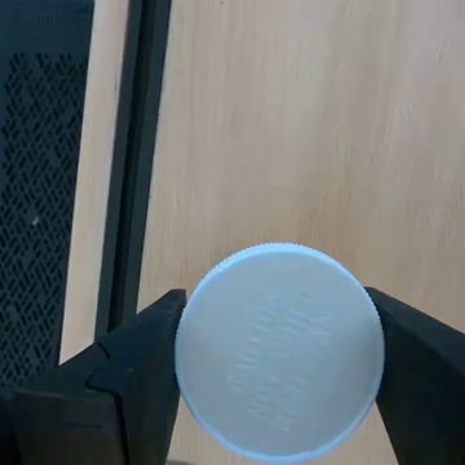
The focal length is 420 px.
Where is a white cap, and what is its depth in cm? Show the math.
Pixel: (280, 342)
Opposite edges: (176, 352), (382, 352)
Span in the image = 382 − 176 = 206 px
True span ≈ 4.2 cm
Depth = focal length × true span / span in the image = 420 × 4.2 / 206 = 8.6 cm
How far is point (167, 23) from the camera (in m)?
0.16
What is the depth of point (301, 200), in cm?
15.1
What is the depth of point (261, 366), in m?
0.09
